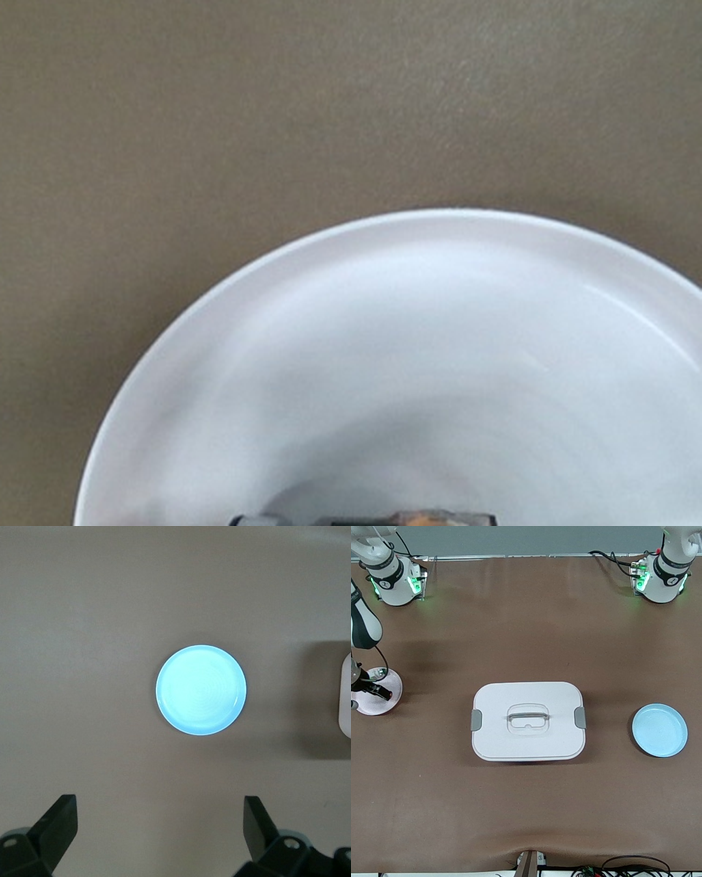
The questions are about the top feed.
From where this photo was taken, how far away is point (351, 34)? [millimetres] It's roughly 176 mm from the lens.
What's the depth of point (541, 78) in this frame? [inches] Roughly 6.9 in.
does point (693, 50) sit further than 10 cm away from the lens Yes
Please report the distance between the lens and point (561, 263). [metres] Close to 0.167 m.
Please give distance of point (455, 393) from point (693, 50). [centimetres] My estimate is 10.0 cm.
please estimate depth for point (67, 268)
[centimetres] That's 18.6 cm.
